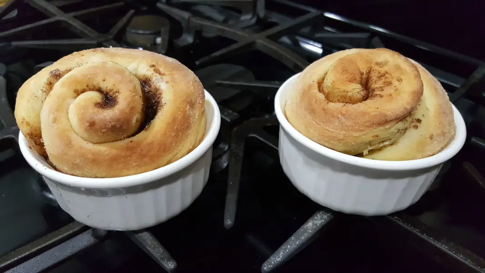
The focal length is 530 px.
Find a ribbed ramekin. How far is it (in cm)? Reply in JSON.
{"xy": [132, 189], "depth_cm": 26.0}
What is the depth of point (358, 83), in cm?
29.2
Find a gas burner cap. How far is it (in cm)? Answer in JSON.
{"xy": [147, 32], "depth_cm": 46.6}
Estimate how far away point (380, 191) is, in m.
0.281
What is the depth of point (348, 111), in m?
0.275
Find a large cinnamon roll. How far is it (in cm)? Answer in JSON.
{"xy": [112, 112], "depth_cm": 25.8}
